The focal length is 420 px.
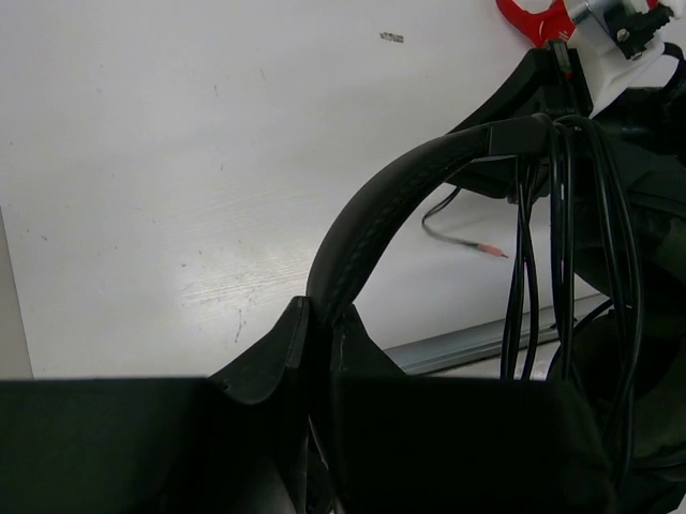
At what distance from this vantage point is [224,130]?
536mm

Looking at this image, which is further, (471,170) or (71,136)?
(71,136)

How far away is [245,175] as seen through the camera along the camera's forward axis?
0.531 metres

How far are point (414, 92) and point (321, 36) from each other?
0.143m

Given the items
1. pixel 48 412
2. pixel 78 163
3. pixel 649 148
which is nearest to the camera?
pixel 48 412

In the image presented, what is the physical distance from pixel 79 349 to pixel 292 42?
472mm

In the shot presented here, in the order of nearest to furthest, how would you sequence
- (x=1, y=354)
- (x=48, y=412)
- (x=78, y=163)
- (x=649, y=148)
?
(x=48, y=412) → (x=649, y=148) → (x=1, y=354) → (x=78, y=163)

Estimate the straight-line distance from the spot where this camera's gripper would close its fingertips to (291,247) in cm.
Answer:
38.0

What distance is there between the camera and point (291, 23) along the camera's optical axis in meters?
0.548

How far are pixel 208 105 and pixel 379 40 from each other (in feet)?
0.781

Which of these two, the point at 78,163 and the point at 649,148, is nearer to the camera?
the point at 649,148

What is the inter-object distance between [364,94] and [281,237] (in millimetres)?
212

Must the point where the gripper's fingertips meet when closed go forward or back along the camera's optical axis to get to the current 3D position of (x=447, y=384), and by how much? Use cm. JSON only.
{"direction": "back", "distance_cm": 11.6}

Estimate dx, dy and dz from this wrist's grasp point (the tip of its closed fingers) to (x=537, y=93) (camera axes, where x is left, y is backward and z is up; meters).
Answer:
(-0.128, -0.112, 0.121)

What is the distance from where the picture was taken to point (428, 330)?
1.683 ft

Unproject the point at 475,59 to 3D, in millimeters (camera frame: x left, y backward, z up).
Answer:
(-171, -541, 261)

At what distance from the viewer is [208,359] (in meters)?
0.513

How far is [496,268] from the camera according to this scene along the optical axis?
0.518 metres

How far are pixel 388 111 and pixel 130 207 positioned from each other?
0.349 metres

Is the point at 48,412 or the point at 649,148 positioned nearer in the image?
the point at 48,412

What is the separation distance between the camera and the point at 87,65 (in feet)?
1.786

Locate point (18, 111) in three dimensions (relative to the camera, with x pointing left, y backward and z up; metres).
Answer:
(0.420, -0.539, 0.193)

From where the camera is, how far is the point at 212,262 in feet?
1.713

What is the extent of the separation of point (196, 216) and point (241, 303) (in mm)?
123

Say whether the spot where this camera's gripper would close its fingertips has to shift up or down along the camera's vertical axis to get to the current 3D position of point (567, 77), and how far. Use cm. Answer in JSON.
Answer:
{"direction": "up", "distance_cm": 12.9}

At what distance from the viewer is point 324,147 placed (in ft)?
1.750

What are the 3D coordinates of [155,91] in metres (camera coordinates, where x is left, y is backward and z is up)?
(0.243, -0.541, 0.220)
